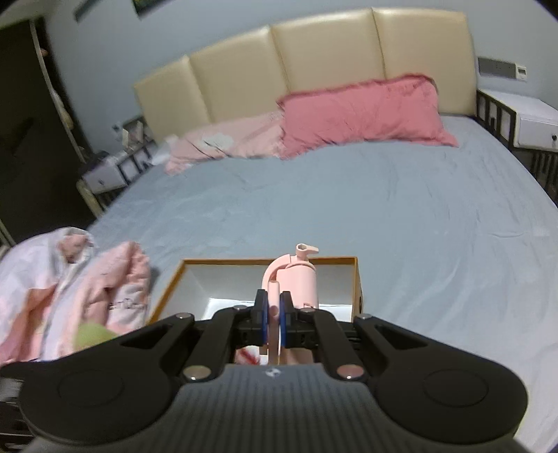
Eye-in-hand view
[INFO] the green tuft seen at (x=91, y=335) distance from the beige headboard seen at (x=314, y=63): 123 cm
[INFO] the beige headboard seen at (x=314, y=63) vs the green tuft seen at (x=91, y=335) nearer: the green tuft
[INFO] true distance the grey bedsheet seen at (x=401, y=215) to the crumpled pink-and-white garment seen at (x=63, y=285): 75 cm
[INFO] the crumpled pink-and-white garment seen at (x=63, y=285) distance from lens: 41 cm
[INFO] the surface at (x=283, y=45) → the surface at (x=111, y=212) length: 110 cm
